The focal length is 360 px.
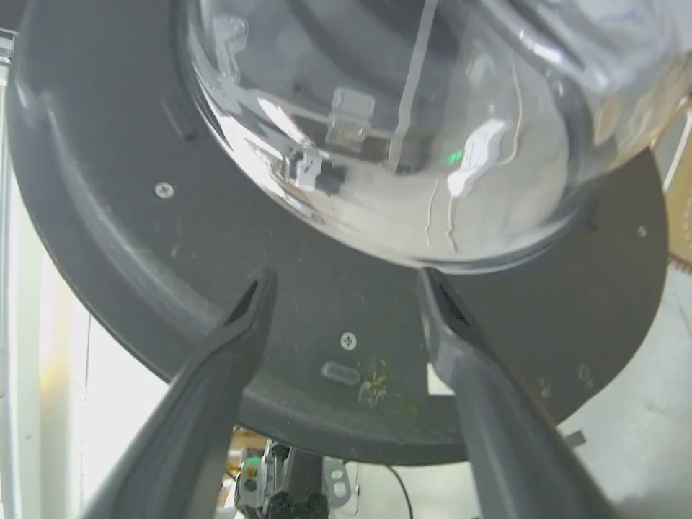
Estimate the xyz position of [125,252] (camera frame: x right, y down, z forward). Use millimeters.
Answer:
(-84, -3, 132)

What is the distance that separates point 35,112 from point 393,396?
185mm

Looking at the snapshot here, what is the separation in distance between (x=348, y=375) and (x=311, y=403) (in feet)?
0.06

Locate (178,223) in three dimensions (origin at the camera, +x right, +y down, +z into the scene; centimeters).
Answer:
(-6.9, -1.5, 14.5)

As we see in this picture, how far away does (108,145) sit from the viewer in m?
0.14

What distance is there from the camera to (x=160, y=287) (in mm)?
132

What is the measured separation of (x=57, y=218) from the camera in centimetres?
12.9

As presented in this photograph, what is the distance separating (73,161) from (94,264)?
0.138 ft

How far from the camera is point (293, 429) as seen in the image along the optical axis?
139mm

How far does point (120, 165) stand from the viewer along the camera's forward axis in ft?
0.46

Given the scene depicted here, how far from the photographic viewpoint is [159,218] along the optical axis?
14.2cm

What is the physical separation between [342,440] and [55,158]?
0.16 metres

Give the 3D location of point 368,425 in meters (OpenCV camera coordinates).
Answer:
(0.009, 0.066, 0.141)

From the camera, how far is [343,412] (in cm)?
14.0

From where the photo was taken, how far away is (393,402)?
0.15 metres

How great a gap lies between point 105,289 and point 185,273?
2.8cm

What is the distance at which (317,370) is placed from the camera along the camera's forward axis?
14.6cm
